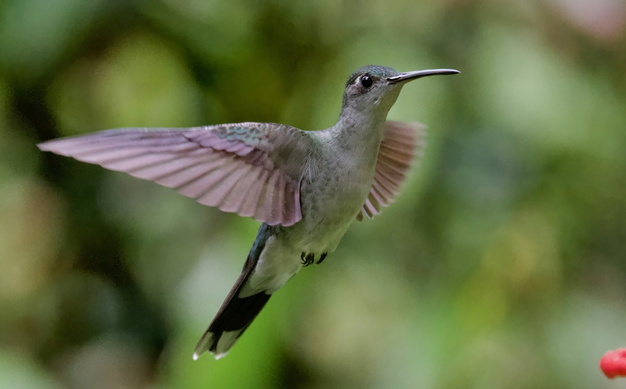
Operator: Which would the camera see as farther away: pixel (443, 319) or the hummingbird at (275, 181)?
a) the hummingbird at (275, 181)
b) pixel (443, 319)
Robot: b
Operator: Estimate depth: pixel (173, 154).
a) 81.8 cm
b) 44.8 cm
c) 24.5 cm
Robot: c
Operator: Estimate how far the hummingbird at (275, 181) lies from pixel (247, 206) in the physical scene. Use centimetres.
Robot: 2.0 cm.
